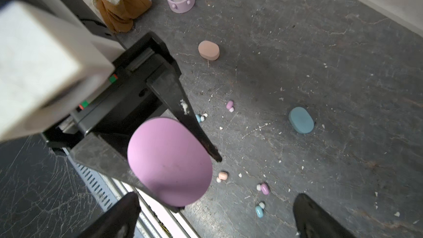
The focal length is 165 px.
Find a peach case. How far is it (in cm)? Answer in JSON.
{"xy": [209, 50], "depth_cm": 44.4}
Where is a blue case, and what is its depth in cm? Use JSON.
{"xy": [300, 120], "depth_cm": 37.9}
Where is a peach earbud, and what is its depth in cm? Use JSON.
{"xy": [222, 176], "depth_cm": 38.0}
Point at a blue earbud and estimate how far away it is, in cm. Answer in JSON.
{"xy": [259, 209], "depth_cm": 35.6}
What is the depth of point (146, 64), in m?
0.117
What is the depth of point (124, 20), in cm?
48.0
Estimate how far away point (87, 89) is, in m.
0.067
